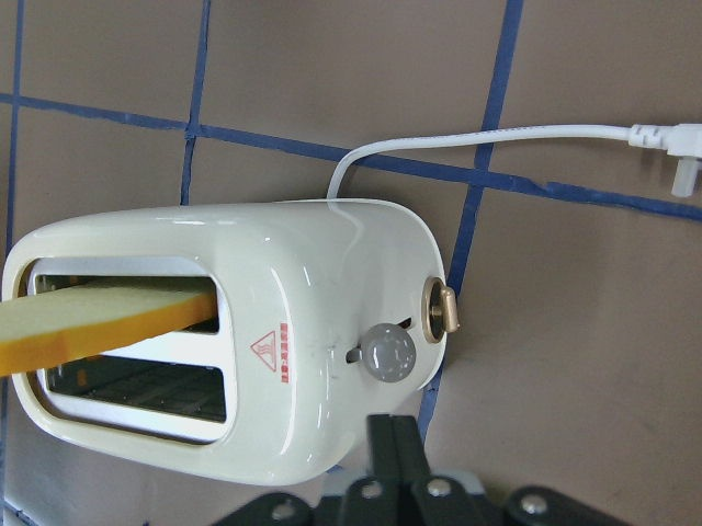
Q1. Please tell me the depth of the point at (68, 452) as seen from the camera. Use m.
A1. Approximately 0.54 meters

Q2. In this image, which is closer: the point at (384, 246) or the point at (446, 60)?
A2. The point at (384, 246)

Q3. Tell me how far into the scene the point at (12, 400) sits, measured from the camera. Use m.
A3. Approximately 0.58 meters

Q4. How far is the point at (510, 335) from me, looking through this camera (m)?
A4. Approximately 0.33 meters

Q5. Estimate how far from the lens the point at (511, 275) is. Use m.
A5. Approximately 0.32 meters

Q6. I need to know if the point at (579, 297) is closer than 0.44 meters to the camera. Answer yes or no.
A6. Yes

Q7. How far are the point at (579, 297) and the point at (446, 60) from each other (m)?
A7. Approximately 0.17 meters

